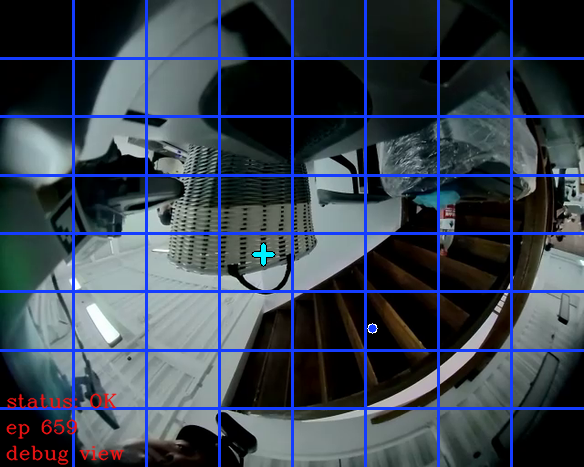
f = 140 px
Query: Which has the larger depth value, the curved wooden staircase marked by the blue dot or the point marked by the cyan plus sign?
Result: the curved wooden staircase marked by the blue dot
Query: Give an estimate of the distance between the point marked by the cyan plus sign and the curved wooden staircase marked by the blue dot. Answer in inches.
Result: 40.5 inches
